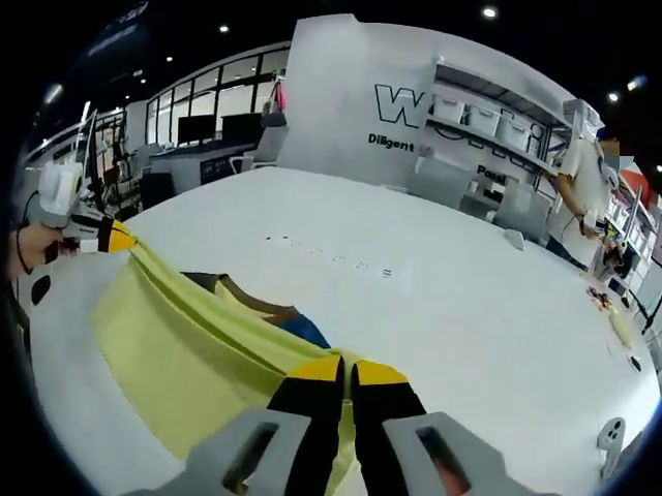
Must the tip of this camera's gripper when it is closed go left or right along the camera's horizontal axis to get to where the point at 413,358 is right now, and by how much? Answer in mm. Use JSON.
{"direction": "right", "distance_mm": 70}

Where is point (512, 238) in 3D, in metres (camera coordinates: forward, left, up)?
(0.615, -0.614, 0.076)

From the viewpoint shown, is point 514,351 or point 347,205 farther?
point 347,205

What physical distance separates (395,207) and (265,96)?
11.485ft

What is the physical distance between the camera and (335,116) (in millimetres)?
2174

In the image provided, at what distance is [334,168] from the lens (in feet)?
8.21

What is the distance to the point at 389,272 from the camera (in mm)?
362

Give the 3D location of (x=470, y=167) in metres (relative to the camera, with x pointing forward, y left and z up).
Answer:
(2.017, -1.439, 1.033)

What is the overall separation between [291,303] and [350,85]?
8.722ft

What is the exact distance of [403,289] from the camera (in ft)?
1.07

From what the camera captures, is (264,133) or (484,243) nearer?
(484,243)

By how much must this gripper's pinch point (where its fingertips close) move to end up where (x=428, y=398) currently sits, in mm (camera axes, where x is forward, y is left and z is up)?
(53, -78, -90)

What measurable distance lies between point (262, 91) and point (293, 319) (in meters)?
3.92

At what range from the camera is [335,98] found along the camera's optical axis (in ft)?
6.75

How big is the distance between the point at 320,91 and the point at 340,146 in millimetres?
771

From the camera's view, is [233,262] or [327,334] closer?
[327,334]

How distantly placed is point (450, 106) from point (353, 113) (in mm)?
1161

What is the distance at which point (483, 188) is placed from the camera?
183.5 cm

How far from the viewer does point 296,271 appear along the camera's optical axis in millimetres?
330

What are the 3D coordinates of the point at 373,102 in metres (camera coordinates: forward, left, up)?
(1.999, -0.351, 1.773)

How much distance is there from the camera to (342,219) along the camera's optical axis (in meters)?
0.52

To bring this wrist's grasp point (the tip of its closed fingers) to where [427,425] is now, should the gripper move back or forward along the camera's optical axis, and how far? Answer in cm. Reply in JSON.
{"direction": "back", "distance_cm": 7.8}

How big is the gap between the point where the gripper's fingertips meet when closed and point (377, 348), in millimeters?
118

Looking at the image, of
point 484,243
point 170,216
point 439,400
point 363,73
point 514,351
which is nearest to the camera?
point 439,400

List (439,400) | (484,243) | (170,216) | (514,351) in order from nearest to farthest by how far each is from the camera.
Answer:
(439,400)
(514,351)
(170,216)
(484,243)

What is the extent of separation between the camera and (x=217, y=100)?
9.311 ft

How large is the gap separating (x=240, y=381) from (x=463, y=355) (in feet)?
0.85
